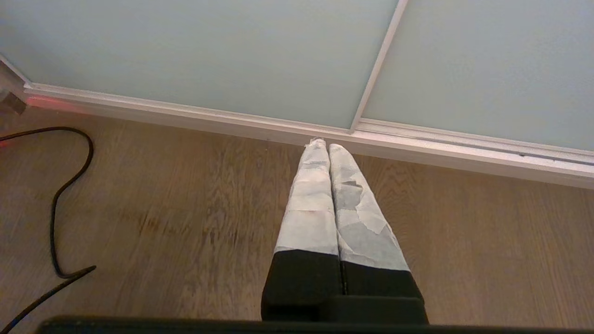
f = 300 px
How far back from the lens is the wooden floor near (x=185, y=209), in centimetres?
Around 72.3 cm.
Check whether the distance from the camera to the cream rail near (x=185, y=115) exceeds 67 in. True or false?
False
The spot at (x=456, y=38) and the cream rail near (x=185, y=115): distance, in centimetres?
Somewhere around 62.6 cm.
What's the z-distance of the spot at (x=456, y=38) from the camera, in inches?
Depth: 19.0 in.
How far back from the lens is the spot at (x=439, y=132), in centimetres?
It's roughly 72.6 cm from the lens.
